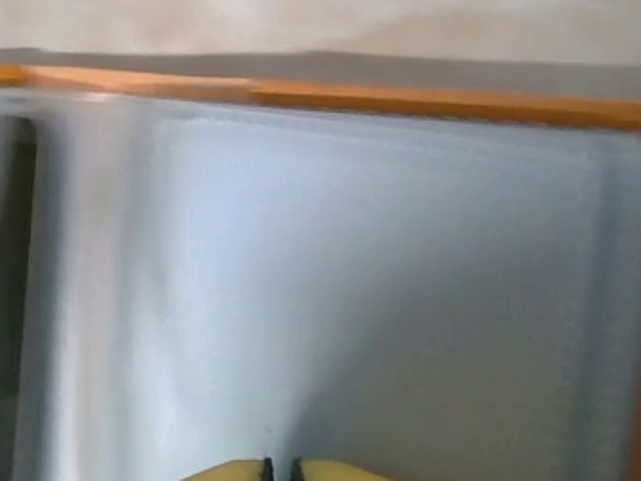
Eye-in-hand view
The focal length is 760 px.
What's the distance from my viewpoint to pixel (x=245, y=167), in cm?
9.8 cm
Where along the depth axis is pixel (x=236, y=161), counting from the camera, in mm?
98 mm
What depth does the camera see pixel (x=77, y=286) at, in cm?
11.4 cm
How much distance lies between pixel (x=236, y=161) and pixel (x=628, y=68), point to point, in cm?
4.8 cm
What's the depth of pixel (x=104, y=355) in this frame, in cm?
11.3 cm
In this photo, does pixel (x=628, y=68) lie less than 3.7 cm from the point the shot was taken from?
Nope
